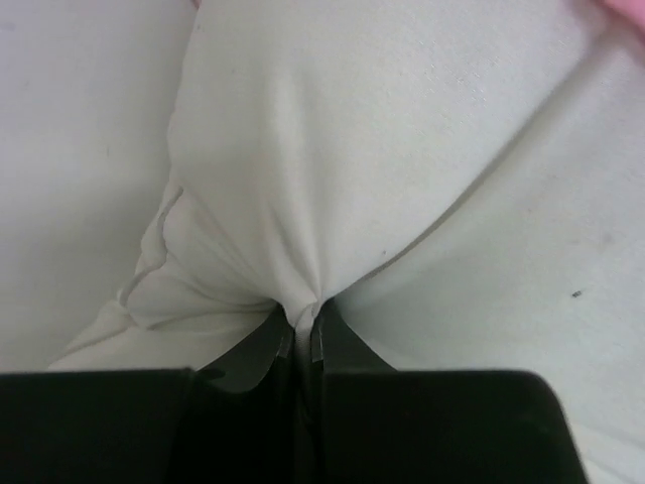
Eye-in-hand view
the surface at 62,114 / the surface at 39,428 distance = 238 millimeters.
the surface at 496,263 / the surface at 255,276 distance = 120 millimeters.
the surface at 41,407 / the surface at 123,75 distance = 236 millimeters.
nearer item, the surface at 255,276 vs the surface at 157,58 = The surface at 255,276.
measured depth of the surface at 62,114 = 217 millimeters.
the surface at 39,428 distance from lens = 31 millimeters.
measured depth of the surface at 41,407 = 32 millimeters.
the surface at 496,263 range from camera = 193 millimeters.
